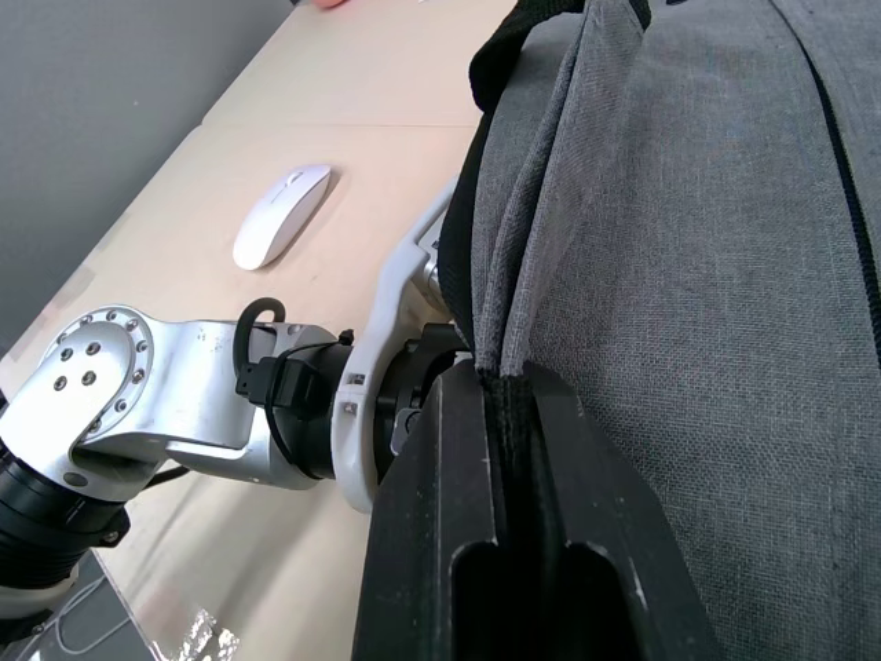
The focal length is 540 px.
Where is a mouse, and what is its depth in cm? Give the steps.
Pixel: (289, 203)
Edges: (240, 265), (317, 165)
Size in the image = √((317 - 240)² + (265 - 165)²) = 126 px
Real size ≈ 10.6 cm
Distance = focal length × real size / size in the image = 540 × 10.6 / 126 = 45.4 cm
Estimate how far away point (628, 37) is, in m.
0.115
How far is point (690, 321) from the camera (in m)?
0.106
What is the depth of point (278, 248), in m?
0.424
